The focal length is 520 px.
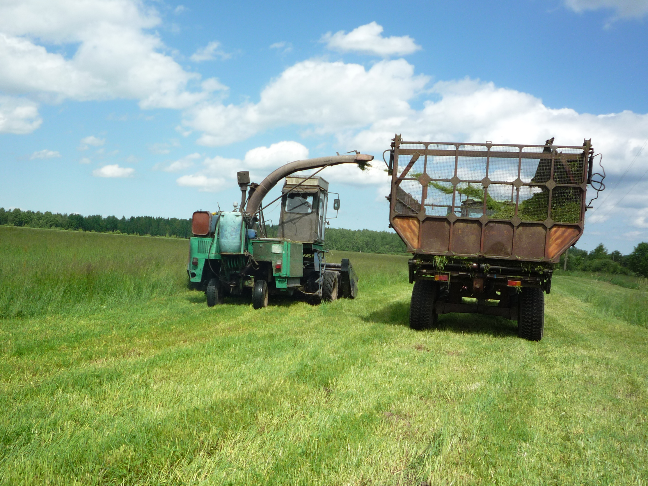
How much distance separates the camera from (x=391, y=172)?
906 centimetres

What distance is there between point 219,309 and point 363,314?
3.05 meters

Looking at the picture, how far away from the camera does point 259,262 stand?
11.8m

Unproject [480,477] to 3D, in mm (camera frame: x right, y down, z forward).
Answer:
(939, 1414, 3126)

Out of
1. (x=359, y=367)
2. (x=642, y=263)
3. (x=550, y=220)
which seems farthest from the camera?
(x=642, y=263)

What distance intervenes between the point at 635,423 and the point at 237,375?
3.54 m

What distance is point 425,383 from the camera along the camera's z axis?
5.22 m

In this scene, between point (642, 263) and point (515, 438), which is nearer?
point (515, 438)

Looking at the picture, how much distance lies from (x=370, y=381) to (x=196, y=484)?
262 cm

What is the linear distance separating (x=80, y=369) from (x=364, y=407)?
295 centimetres

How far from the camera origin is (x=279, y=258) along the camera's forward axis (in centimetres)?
1125

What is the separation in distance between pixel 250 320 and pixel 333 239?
11987 mm

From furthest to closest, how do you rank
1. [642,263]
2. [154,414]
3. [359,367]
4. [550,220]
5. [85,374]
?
[642,263], [550,220], [359,367], [85,374], [154,414]

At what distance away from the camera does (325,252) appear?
46.9 feet

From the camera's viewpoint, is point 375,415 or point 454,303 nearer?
point 375,415

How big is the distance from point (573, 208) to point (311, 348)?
4.89 metres

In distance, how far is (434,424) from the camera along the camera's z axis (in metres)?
3.98

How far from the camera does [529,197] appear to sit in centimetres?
862

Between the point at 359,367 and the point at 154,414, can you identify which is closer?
the point at 154,414

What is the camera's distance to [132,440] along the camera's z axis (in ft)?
10.8

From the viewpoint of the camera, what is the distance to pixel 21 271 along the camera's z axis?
988 centimetres

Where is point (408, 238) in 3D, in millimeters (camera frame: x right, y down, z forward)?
(1428, -75, 8858)

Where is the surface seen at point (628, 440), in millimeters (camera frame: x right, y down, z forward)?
(2296, 1499, 3984)
